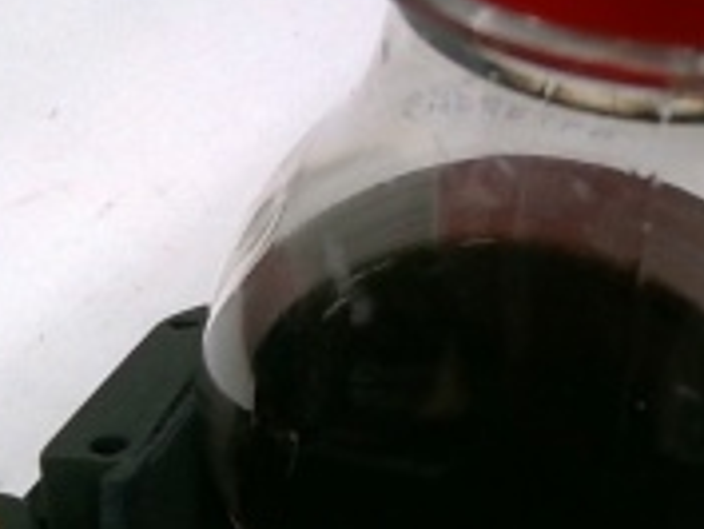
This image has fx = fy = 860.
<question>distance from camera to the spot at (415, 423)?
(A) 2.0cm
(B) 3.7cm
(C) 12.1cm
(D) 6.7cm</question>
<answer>(D) 6.7cm</answer>
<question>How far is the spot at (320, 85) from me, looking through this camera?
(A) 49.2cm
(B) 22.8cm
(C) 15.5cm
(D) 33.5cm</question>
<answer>(D) 33.5cm</answer>
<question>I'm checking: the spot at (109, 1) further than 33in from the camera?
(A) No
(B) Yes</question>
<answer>(A) No</answer>
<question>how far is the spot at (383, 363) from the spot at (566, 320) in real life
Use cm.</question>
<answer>1.5cm</answer>
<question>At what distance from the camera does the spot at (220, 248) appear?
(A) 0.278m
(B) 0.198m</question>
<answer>(A) 0.278m</answer>
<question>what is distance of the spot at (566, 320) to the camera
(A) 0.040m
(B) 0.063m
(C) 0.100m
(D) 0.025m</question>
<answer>(B) 0.063m</answer>
